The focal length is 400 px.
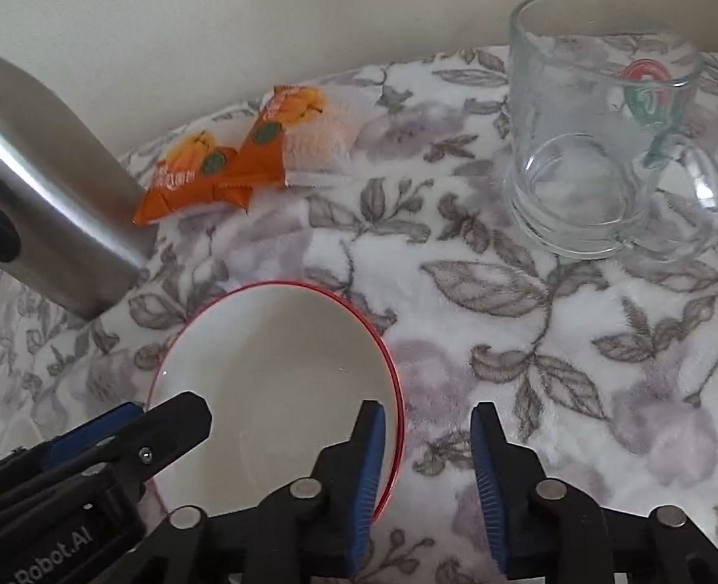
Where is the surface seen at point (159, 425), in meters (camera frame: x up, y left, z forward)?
(-0.042, 0.066, 0.115)

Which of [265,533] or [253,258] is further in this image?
[253,258]

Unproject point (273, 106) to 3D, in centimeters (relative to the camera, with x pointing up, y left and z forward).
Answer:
(12.9, 6.4, 25.8)

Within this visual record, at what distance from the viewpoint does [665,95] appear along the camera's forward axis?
95 millimetres

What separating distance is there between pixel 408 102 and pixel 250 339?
0.206 meters

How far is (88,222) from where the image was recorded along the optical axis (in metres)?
0.239

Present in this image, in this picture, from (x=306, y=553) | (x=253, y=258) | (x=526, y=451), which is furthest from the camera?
(x=253, y=258)

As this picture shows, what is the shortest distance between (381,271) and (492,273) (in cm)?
5.8

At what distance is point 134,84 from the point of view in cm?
34.3

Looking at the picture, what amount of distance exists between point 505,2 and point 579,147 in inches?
10.08

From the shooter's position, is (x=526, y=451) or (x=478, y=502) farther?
(x=478, y=502)

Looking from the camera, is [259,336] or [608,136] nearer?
[608,136]

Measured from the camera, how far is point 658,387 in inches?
5.65

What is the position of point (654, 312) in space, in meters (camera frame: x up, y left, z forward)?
(-0.009, -0.142, 0.157)

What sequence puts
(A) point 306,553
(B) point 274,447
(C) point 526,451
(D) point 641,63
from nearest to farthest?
(A) point 306,553 < (C) point 526,451 < (D) point 641,63 < (B) point 274,447

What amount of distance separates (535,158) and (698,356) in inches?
4.95

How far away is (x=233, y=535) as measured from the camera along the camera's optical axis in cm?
7.0

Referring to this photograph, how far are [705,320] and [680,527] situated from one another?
14.9cm

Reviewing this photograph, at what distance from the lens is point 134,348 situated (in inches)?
9.73

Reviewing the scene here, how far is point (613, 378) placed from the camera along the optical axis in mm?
154

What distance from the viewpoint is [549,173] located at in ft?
0.543

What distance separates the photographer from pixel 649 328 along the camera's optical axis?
0.155 metres

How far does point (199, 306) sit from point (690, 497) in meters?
0.289
